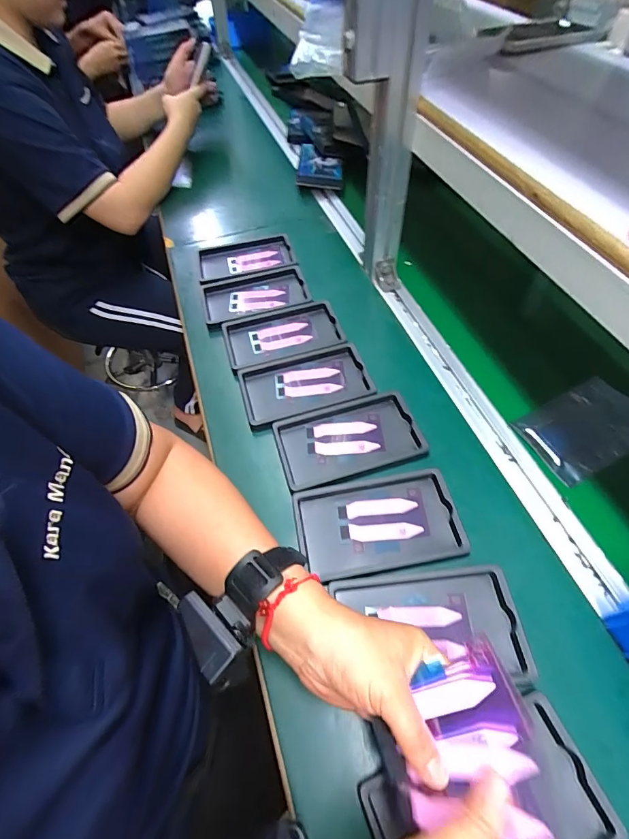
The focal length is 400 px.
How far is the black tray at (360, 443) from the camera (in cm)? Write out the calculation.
Endpoints: (281, 462), (415, 423)
Physical size ≈ 16.1 cm
Size in pixels = √((415 - 281)² + (462 - 423)²) = 140 px
Depth = focal length · physical size / size in pixels = 400 · 16.1 / 140 = 46.0 cm
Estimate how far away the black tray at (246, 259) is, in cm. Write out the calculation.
Endpoints: (199, 267), (291, 251)
Physical size ≈ 15.6 cm
Size in pixels = √((291 - 199)² + (267 - 251)²) = 93 px
Depth = focal length · physical size / size in pixels = 400 · 15.6 / 93 = 67.1 cm
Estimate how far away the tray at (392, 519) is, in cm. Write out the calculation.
Endpoints: (299, 540), (456, 511)
Physical size ≈ 16.1 cm
Size in pixels = √((456 - 299)² + (540 - 511)²) = 160 px
Depth = focal length · physical size / size in pixels = 400 · 16.1 / 160 = 40.3 cm
